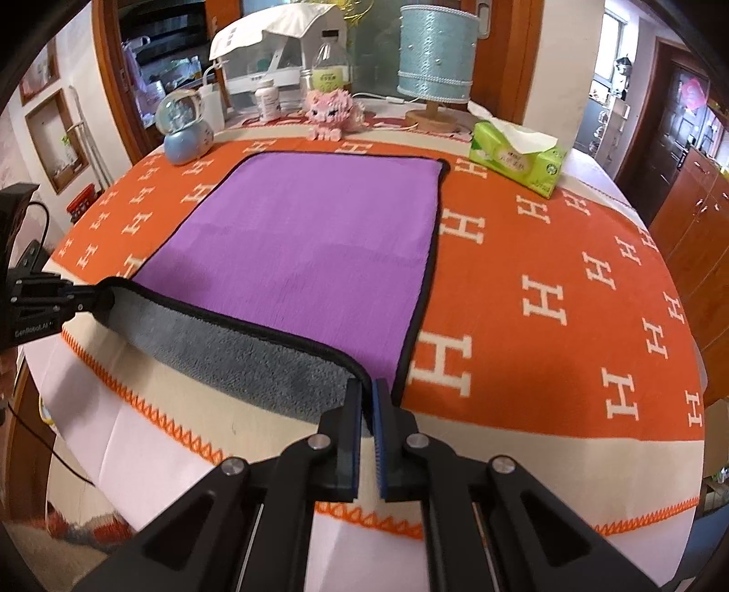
How much extra depth does the spot at column 321, row 528 have over the spot at column 403, row 466? Answer in m. Round it. Digits only.
Answer:
0.06
Guess how far the spot at column 403, row 512 is from the lens. Answer in m. Round it. Digits only.
Answer:
0.13
Estimate how far from the lens the spot at column 527, row 281 is. Answer in m. Round it. Digits only.
Answer:
0.22
is the spot at column 552, row 121 nearer to camera compared to the spot at column 171, row 153
Answer:
no
How far does the camera sit from the spot at column 241, row 236? Answer in m. Round it. Digits only.
Answer:
0.25
Next, the distance between the spot at column 403, row 512 and the spot at column 171, row 153. Answer in m. Round it. Digits only.
Answer:
0.60
